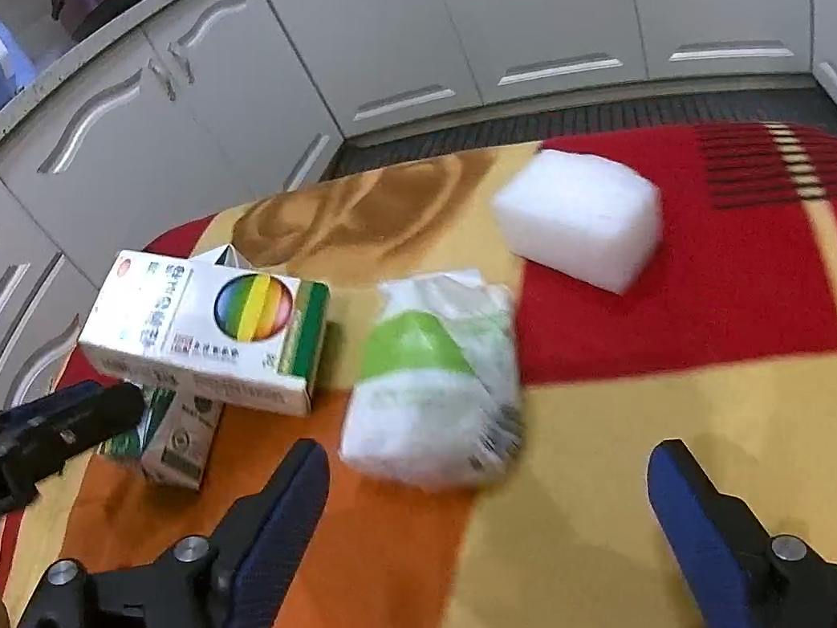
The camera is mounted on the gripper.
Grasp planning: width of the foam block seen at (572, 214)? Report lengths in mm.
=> I'd estimate 63 mm.
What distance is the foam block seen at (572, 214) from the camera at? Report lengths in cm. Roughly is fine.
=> 18 cm.
